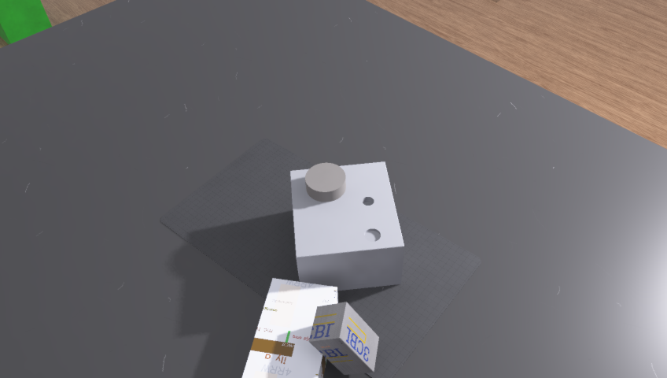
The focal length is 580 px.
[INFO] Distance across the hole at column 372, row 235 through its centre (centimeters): 2
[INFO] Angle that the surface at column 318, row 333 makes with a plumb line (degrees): 61
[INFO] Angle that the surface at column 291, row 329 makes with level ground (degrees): 0
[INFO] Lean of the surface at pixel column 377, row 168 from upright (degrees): 90
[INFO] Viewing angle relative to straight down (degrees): 43
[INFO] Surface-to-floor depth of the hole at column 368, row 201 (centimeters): 1
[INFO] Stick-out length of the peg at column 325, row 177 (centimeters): 2
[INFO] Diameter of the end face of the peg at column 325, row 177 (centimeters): 5
